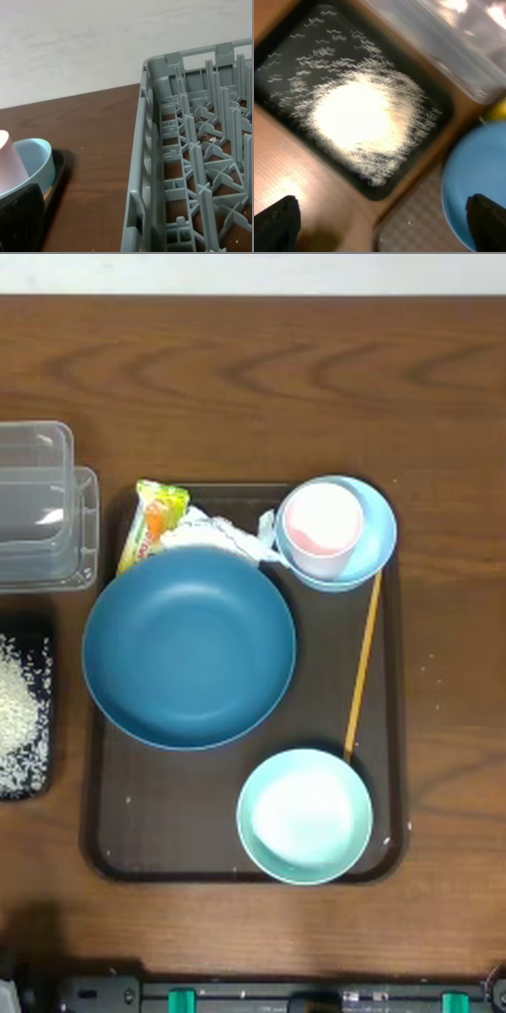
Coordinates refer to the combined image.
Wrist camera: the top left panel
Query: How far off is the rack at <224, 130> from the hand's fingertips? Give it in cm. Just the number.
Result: 27.5
